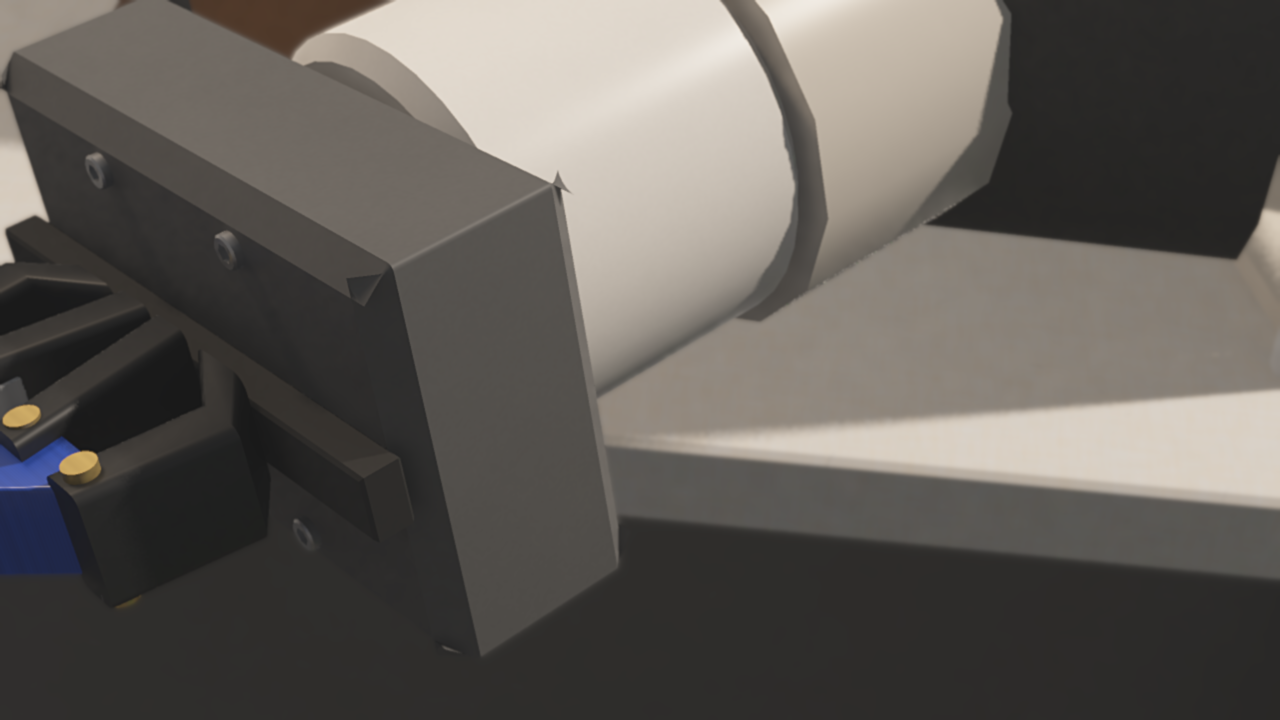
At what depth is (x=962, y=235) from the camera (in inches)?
25.48

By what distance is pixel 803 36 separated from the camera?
0.296 meters

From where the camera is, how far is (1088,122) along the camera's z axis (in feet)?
1.055

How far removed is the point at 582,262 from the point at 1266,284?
1.270ft

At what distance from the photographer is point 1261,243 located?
0.632 m

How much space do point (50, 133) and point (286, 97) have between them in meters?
0.039

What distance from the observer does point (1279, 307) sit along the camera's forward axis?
60.8 centimetres

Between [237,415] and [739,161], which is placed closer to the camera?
[237,415]

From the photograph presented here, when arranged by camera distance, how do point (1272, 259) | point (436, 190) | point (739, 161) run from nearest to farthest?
point (436, 190), point (739, 161), point (1272, 259)

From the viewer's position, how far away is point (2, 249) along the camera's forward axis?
63.7 cm

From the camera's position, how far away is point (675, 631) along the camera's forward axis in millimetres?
1594

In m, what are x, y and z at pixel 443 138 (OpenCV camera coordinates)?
(-0.024, -0.027, 0.261)

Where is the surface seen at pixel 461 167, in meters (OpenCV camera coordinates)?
(-0.022, -0.023, 0.254)

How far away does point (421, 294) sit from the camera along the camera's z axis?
241mm

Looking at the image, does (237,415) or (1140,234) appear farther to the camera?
(1140,234)

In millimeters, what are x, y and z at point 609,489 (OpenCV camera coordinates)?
(-4, 17, 277)

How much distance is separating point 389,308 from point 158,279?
0.059m

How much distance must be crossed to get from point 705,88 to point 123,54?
0.082 meters

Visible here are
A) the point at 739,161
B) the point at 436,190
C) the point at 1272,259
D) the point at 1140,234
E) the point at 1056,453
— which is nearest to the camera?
the point at 436,190

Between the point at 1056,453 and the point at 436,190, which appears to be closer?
the point at 436,190

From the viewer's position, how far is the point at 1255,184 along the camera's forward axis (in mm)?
325

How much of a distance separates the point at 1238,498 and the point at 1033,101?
0.267 m

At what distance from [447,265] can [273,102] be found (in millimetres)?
49
